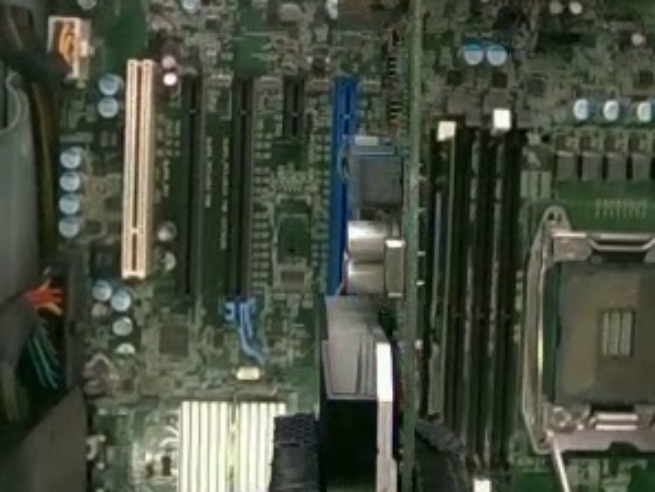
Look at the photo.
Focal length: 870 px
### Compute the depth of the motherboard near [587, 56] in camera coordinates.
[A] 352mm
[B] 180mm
A

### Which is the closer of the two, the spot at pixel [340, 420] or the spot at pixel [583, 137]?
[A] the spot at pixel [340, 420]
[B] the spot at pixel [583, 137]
A

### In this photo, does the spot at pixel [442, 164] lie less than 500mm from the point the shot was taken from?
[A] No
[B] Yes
B

